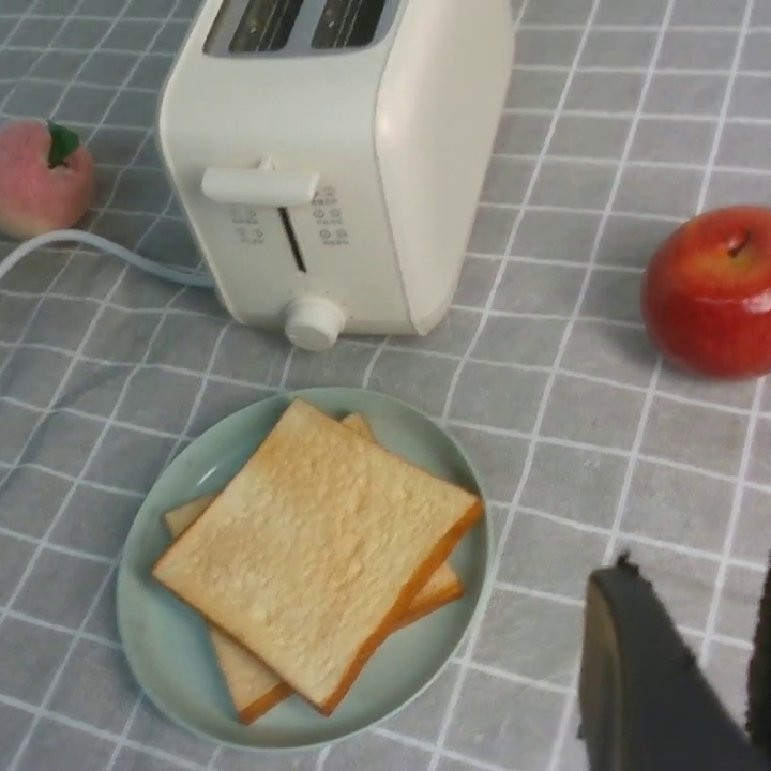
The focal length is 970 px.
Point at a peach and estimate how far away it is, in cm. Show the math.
Position in the image: (32, 176)
Edge pixels: (19, 119), (46, 230)
Apparent span = √((46 - 19)² + (230 - 119)²) = 114 px
Real span ≈ 7.5 cm
Distance = focal length · real span / apparent span = 970 · 7.5 / 114 = 63.8 cm
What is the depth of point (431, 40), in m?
0.439
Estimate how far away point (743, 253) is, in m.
0.436
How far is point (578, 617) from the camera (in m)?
0.436
